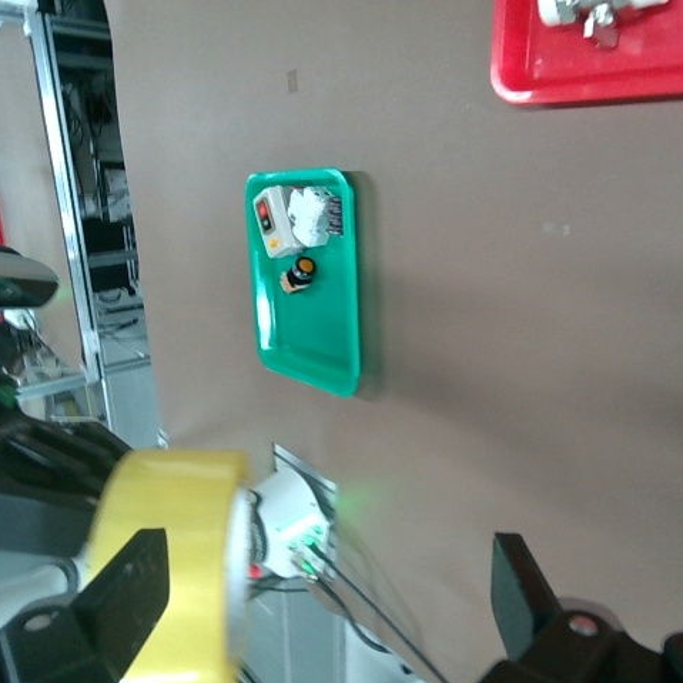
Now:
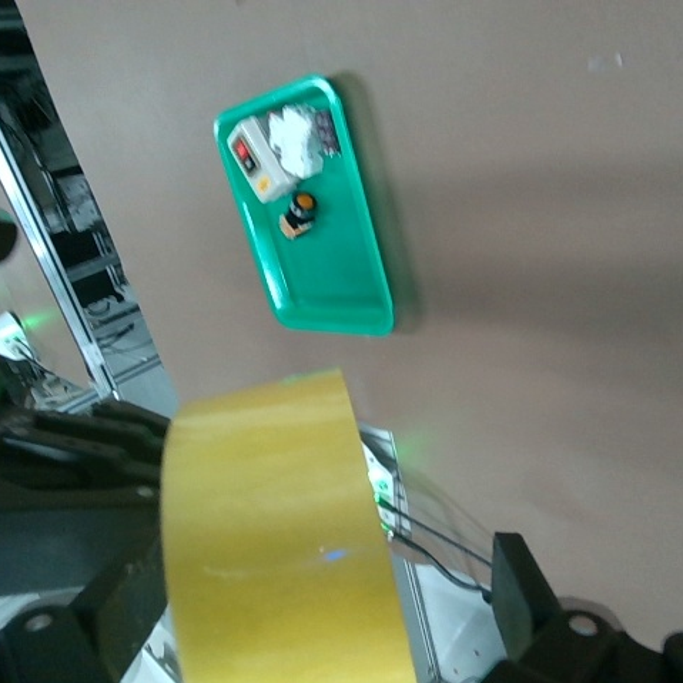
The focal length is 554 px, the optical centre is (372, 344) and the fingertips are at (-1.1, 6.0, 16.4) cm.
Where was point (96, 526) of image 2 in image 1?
[53, 517]
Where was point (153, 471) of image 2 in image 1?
[100, 486]
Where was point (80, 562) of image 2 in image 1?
[39, 534]
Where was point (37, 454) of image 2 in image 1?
[29, 457]
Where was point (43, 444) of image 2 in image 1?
[35, 450]
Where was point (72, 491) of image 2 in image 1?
[44, 489]
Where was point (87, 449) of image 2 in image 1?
[63, 461]
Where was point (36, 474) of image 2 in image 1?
[24, 469]
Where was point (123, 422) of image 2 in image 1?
[92, 444]
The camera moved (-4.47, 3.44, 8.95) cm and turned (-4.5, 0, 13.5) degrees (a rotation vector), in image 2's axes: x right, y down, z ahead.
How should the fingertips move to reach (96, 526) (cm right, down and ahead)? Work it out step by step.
Match in image 1: (53, 517)
Lens distortion: small, but the parallax is too slight for a reliable depth
Depth ~ 14.9 cm
Right of the camera = (x - centre x) * depth / focal length = (96 - 372) * 14.9 / 554 = -7.4 cm
Down from the camera = (y - centre y) * depth / focal length = (526 - 344) * 14.9 / 554 = 4.9 cm
Offset = (right, down, depth) - fingertips = (-7.4, 4.9, 14.9) - (-1.1, 6.0, 16.4) = (-6.3, -1.1, -1.5) cm
Would the fingertips close on that exact spot? no
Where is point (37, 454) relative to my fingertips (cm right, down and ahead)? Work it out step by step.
Match in image 1: (29, 457)
Lens distortion: small, but the parallax is too slight for a reliable depth
Depth ~ 16.5 cm
Right of the camera = (x - centre x) * depth / focal length = (37 - 372) * 16.5 / 554 = -10.0 cm
Down from the camera = (y - centre y) * depth / focal length = (454 - 344) * 16.5 / 554 = 3.3 cm
Offset = (right, down, depth) - fingertips = (-10.0, 3.3, 16.5) - (-1.1, 6.0, 16.4) = (-8.9, -2.7, 0.1) cm
Would the fingertips close on that exact spot? no
